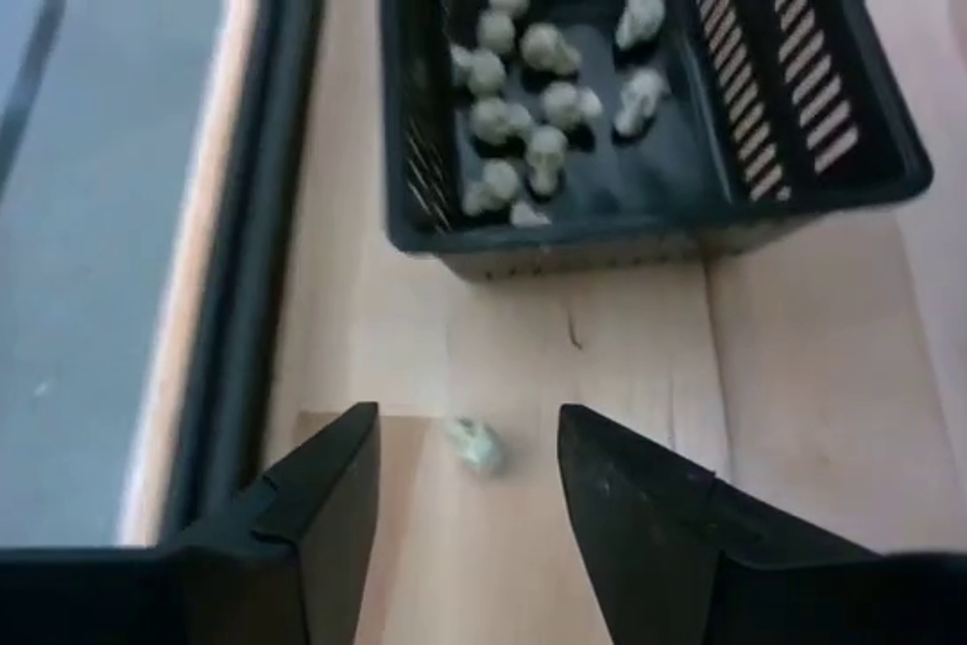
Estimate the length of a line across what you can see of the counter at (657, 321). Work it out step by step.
Real span ~ 18.4 cm
Edge pixels: (283, 321), (924, 321)
Apparent span = 924 - 283 = 641 px
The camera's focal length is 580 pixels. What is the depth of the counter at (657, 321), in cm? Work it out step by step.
Depth = focal length * real span / apparent span = 580 * 18.4 / 641 = 16.6 cm
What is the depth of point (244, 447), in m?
0.160
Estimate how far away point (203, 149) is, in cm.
21.9
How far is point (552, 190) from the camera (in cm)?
18.2
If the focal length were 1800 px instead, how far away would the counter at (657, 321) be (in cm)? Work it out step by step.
Depth = focal length * real span / apparent span = 1800 * 18.4 / 641 = 51.7 cm
